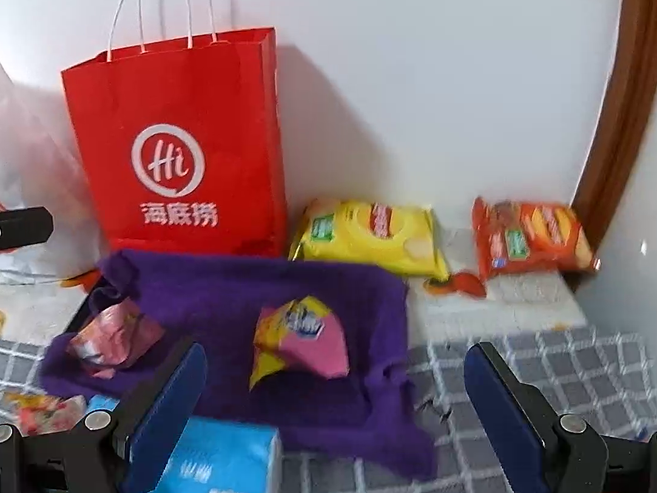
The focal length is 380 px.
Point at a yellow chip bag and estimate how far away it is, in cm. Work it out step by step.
Location: (371, 235)
Edges: (297, 223), (440, 247)
Apparent size = √((440 - 297)² + (247 - 223)²) = 145 px
Real size ≈ 18.1 cm
Distance from the camera = focal length × real size / apparent size = 380 × 18.1 / 145 = 47.4 cm
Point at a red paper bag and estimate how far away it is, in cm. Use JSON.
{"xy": [183, 147], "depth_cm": 34.5}
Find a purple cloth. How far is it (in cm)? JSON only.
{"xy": [217, 322], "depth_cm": 38.0}
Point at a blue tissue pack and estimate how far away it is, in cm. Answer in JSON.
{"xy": [219, 481], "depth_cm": 19.7}
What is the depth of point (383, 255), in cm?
43.5
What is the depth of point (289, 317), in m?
0.309
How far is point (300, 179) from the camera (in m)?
0.494
